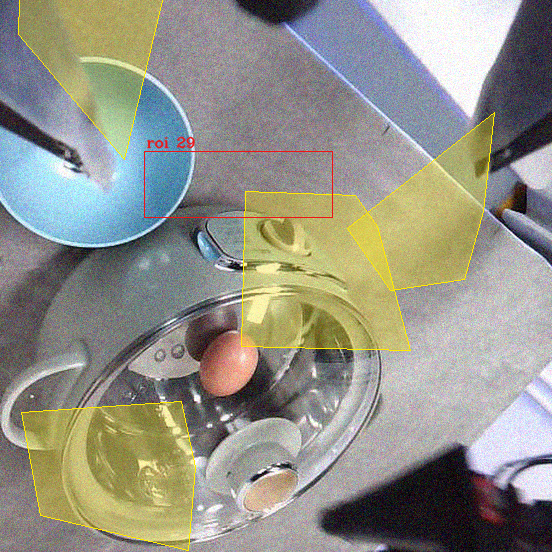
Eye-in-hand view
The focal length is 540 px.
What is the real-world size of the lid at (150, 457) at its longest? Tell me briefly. I'd put the lid at (150, 457) at 23.4 cm.
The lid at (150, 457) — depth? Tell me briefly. Around 42.4 cm.
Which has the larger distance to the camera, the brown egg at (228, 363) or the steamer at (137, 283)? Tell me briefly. The brown egg is more distant.
